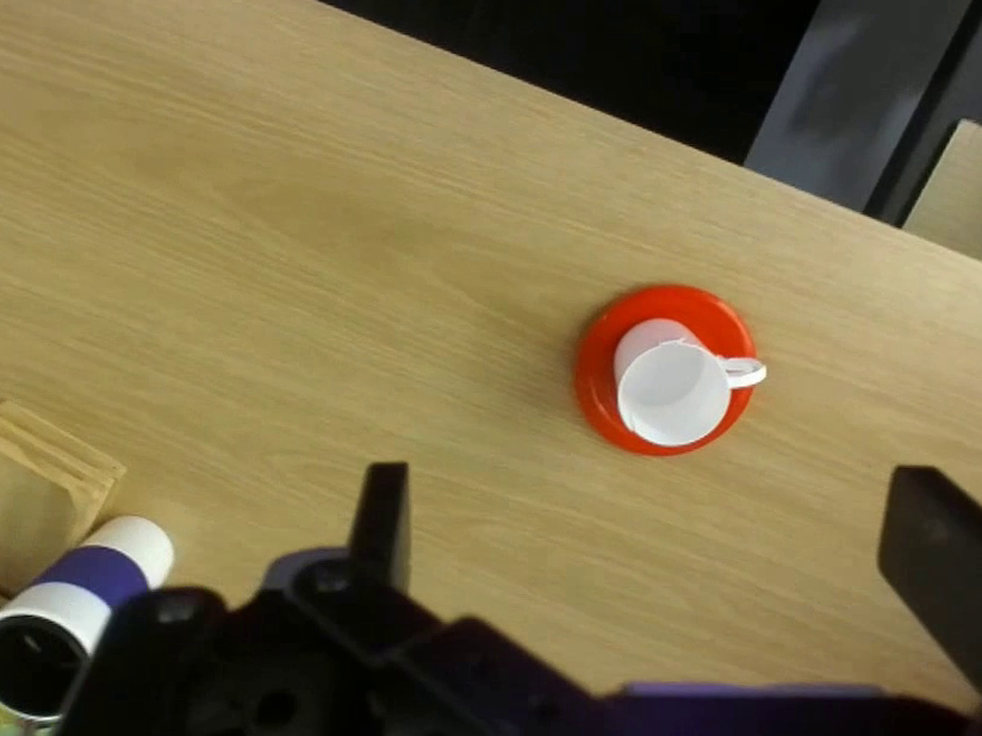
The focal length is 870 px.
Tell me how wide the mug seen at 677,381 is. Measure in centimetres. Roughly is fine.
8
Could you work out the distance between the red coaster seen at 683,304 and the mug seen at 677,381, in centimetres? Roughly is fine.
8
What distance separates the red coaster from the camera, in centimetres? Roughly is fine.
64
